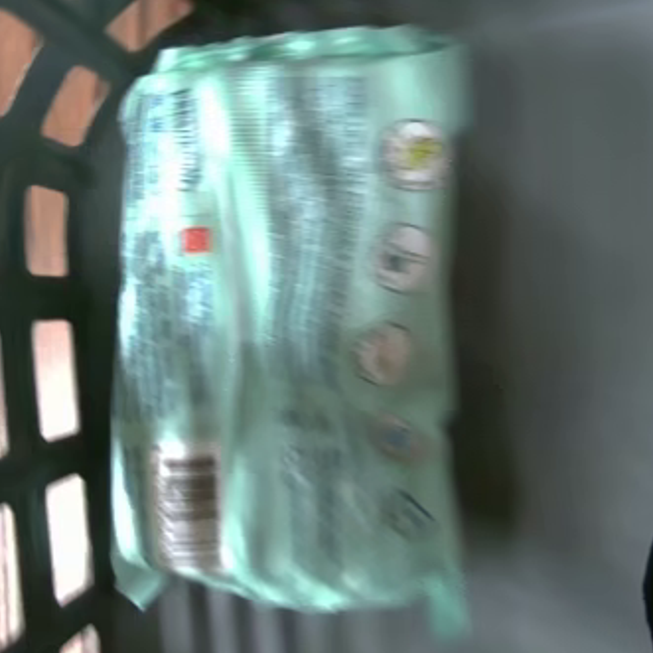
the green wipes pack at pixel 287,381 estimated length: 12 cm.
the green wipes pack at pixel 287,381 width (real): 7 cm.
